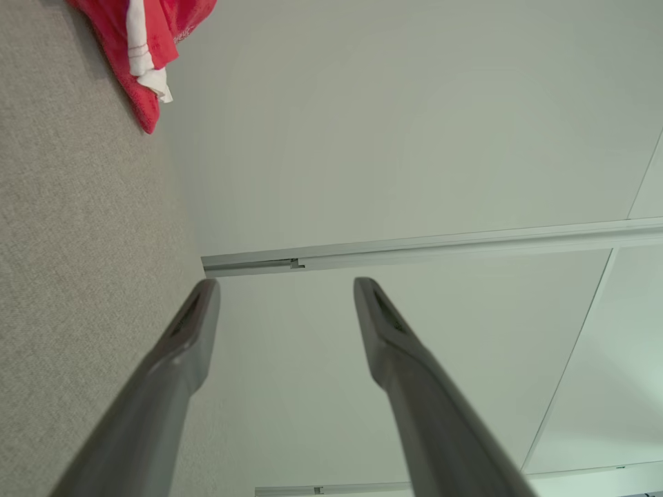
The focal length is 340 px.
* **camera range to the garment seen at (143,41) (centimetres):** 21
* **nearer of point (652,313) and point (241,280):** point (241,280)
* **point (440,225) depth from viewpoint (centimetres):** 79
